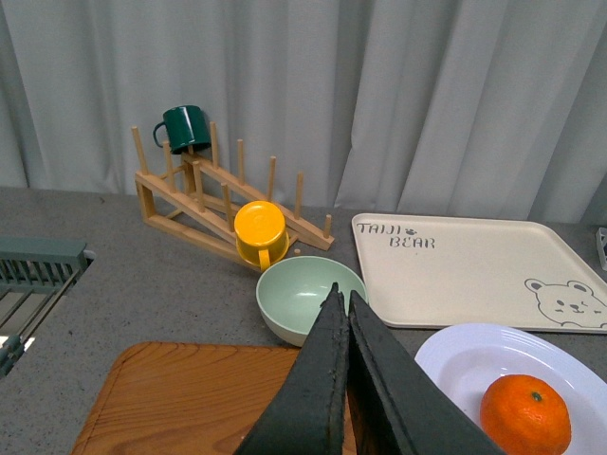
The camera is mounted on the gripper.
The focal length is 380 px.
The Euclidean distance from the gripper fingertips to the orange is 33 cm.
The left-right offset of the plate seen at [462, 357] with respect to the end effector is 17 cm to the right.
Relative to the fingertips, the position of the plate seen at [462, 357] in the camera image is lower.
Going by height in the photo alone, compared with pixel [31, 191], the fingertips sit lower.
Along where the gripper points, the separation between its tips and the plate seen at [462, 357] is 23 cm.
